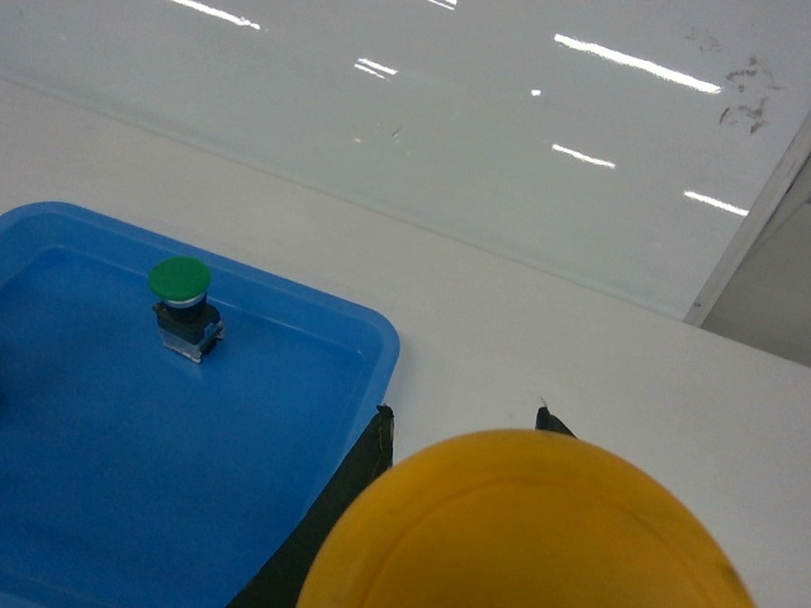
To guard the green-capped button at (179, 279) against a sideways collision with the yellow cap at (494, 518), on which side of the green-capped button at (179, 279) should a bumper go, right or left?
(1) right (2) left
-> 1
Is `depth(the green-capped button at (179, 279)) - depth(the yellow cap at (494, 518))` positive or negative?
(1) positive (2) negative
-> 1
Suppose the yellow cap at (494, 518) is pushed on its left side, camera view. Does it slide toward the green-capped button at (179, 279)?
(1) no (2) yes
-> 1
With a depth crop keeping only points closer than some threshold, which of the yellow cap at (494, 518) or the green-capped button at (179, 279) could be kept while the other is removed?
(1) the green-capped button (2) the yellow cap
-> 2
